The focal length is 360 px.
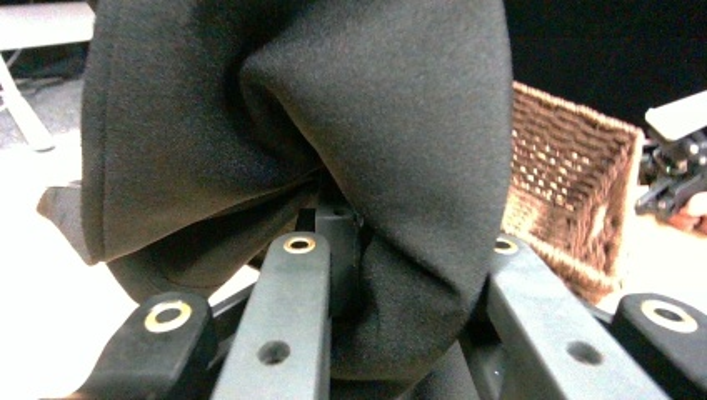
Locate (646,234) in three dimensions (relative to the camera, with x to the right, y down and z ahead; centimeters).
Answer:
(37.5, 4.3, 46.1)

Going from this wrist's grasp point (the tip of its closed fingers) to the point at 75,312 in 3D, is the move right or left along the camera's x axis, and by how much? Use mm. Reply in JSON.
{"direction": "left", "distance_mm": 221}

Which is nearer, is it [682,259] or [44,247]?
[44,247]

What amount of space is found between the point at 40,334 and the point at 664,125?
1.984 feet

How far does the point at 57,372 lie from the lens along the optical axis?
24.6 centimetres

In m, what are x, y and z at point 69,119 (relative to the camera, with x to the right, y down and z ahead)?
(-1.165, -0.333, 1.469)

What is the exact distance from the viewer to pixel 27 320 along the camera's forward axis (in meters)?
0.27

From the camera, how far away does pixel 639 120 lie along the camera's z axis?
1.00m

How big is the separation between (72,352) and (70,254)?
3.92 inches

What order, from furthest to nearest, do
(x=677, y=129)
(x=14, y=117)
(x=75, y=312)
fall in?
(x=14, y=117) > (x=677, y=129) > (x=75, y=312)

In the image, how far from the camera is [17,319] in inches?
10.54

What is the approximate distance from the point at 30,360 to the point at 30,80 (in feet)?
6.46

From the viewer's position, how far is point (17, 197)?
1.169ft

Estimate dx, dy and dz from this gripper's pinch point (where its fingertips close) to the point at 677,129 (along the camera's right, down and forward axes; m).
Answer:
(0.337, -0.071, 0.271)

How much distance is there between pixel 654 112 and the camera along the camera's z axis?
1.315ft

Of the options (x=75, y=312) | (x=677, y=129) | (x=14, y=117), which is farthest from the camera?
(x=14, y=117)

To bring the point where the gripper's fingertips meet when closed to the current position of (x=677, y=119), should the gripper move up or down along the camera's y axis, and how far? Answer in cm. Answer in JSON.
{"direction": "up", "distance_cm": 8.2}

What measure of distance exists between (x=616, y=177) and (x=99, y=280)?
480 mm

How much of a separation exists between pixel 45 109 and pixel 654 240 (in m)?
2.01

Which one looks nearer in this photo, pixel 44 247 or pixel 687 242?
pixel 44 247

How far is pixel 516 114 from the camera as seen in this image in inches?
17.04

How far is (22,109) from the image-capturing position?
4.670 feet

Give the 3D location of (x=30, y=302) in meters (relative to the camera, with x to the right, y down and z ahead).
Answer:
(-0.251, 0.079, 0.279)

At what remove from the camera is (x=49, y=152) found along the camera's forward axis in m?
1.29

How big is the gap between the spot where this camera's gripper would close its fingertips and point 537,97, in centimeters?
38.0
